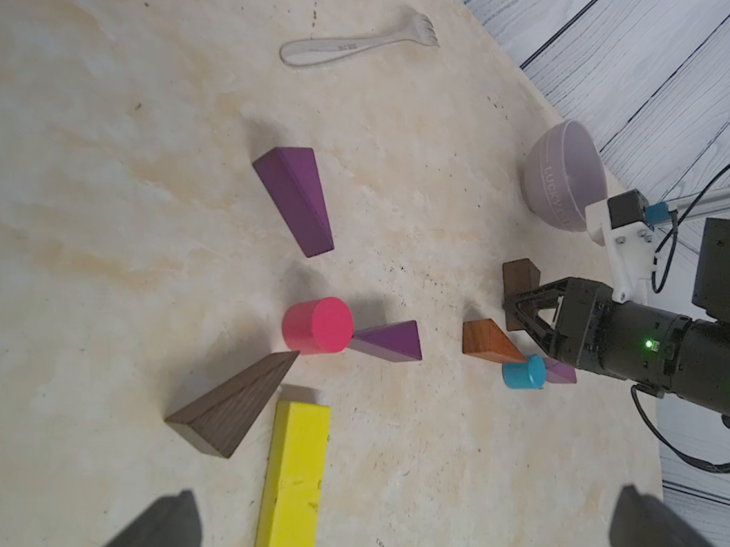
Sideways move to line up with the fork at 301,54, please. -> 0.063 meters to the left
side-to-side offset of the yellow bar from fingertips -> 0.054 meters to the left
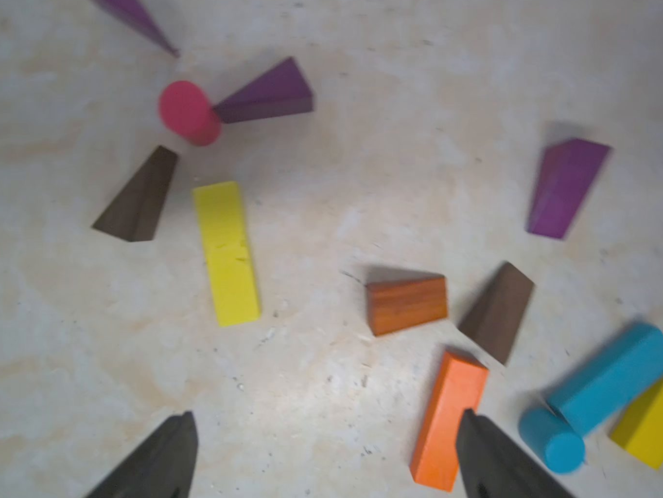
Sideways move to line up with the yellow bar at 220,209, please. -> 0.063 meters to the left
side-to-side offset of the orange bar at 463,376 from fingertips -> 0.100 meters to the right
